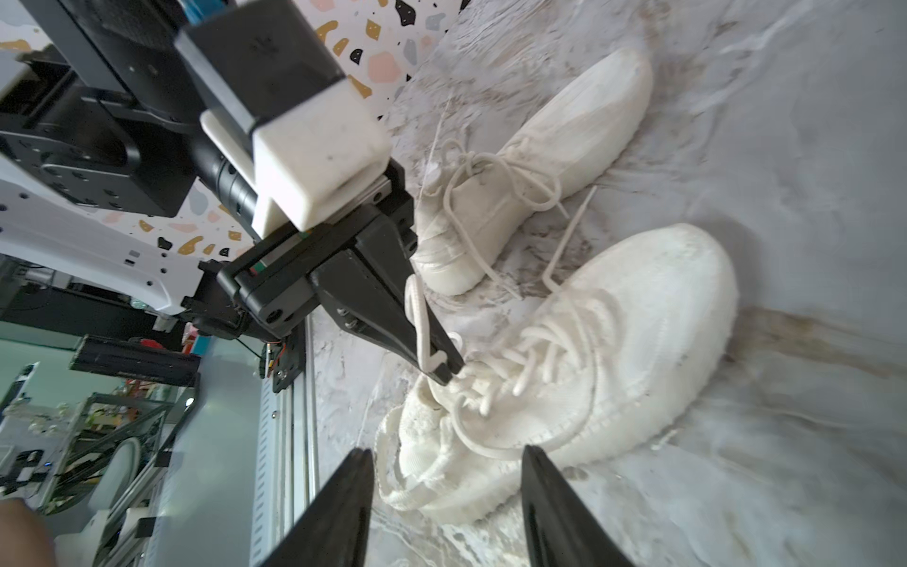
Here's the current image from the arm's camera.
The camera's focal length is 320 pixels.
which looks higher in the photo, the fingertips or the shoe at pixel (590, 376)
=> the shoe at pixel (590, 376)
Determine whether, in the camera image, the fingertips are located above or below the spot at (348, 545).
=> above
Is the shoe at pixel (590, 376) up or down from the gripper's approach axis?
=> down
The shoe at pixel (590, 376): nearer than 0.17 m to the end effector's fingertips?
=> yes
